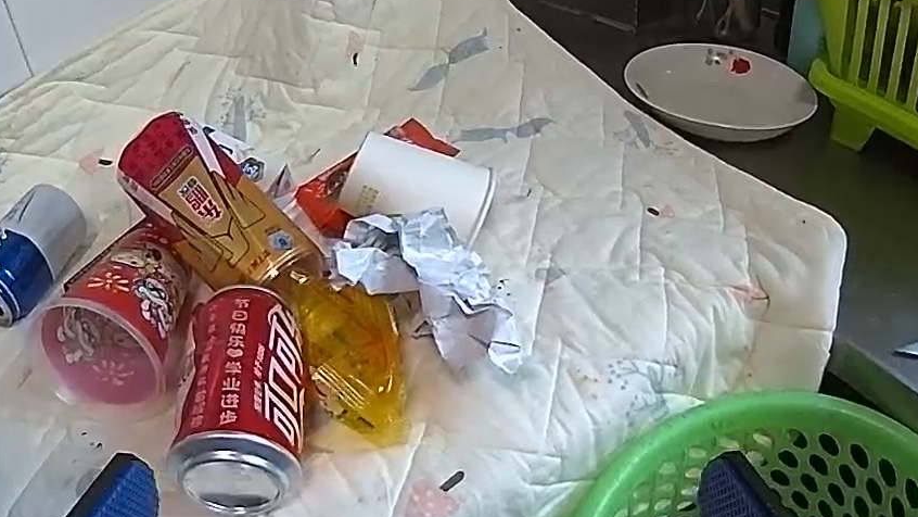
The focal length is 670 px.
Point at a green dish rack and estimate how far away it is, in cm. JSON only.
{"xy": [914, 49], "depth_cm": 39.8}
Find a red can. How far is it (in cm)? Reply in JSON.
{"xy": [233, 461], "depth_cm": 27.8}
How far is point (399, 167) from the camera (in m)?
0.394
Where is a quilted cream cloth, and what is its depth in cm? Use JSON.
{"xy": [667, 279], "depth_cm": 40.0}
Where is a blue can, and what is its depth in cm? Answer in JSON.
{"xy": [28, 250], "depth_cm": 44.5}
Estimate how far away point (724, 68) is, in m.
0.608
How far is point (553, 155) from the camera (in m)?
0.518
